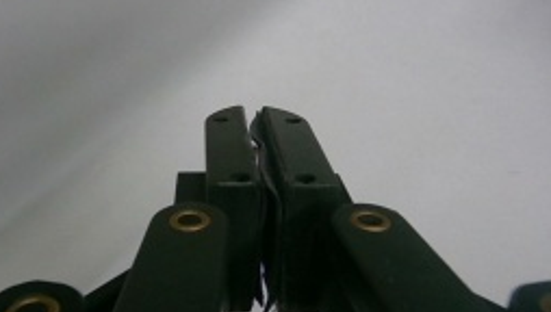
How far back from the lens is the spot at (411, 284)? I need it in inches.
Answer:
2.5
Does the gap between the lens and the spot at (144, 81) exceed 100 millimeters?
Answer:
yes
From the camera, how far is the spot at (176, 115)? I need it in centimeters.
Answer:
17.2
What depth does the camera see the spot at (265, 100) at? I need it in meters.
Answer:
0.190
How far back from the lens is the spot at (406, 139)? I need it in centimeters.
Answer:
21.2
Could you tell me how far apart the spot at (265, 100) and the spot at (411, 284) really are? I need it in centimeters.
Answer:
13.3
